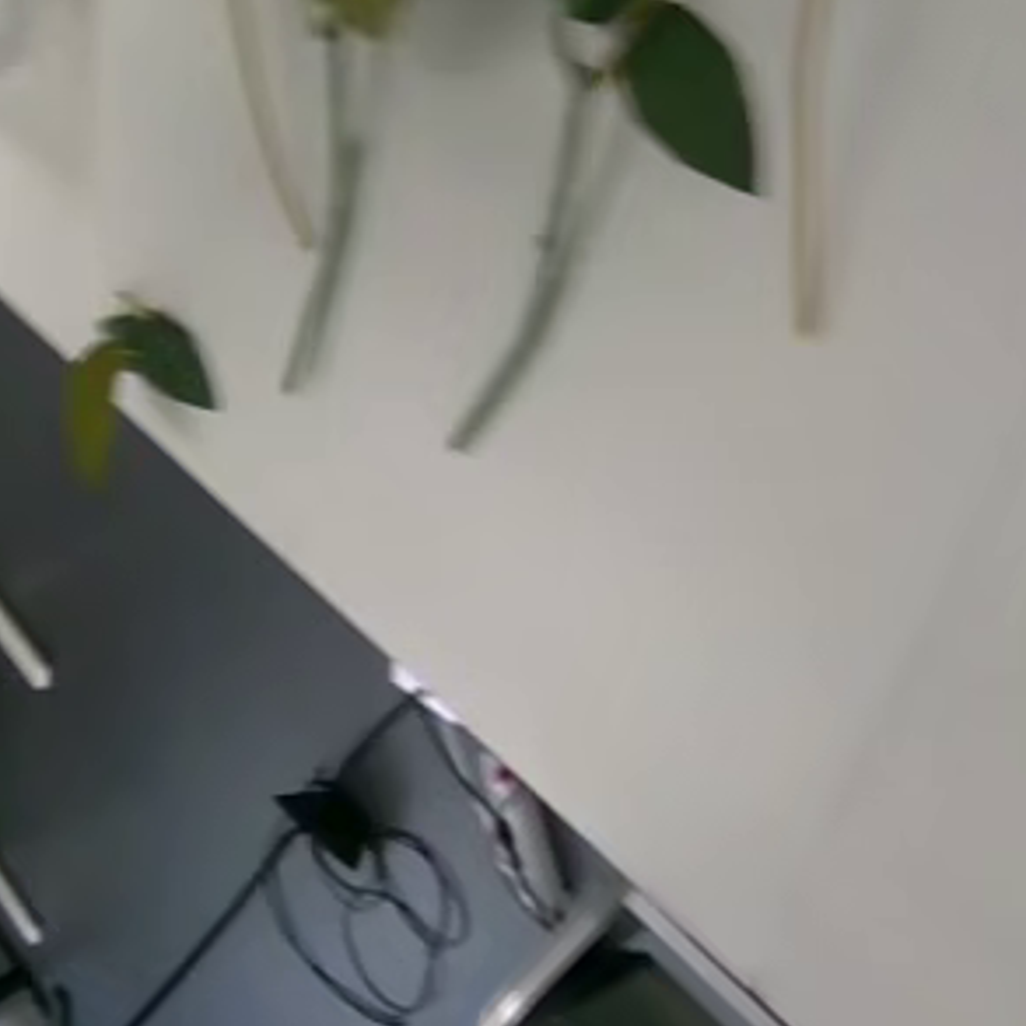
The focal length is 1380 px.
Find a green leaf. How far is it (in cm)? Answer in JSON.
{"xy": [674, 71], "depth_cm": 37.8}
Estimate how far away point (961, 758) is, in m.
0.382
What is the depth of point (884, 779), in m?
0.406
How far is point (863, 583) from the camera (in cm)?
39.0
